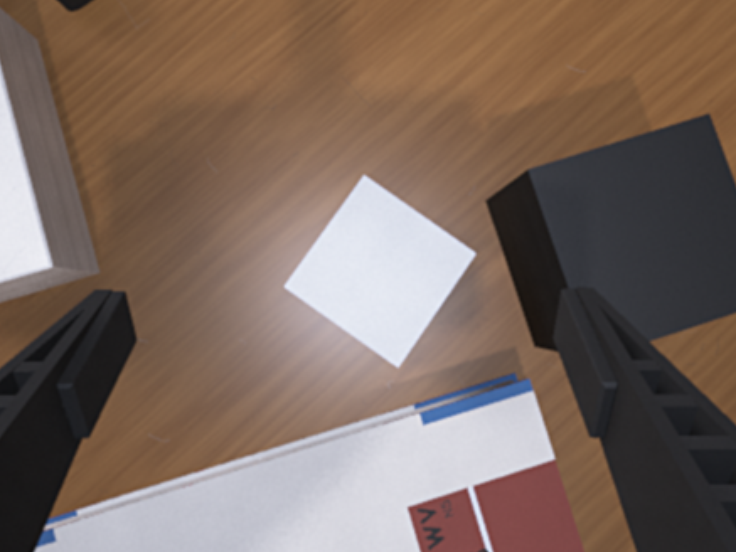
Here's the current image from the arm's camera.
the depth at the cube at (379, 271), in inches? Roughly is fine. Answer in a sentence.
In this image, the depth of the cube at (379, 271) is roughly 7 inches.

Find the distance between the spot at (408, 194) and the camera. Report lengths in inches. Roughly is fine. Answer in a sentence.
The distance between the lens and the spot at (408, 194) is 8 inches.

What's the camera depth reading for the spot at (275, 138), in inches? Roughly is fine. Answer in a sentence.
The spot at (275, 138) sits 8 inches from the camera.

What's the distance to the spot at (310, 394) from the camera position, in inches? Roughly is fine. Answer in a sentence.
The camera sees the spot at (310, 394) at a depth of 8 inches.

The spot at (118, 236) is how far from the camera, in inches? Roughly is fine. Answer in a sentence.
The spot at (118, 236) appears at a camera distance of 8 inches.

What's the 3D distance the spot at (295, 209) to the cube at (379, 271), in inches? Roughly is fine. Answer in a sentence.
The actual distance between the spot at (295, 209) and the cube at (379, 271) is close to 2 inches.

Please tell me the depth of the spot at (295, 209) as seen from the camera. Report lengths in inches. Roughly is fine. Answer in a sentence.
From the viewpoint of this photo, the spot at (295, 209) is 8 inches away.

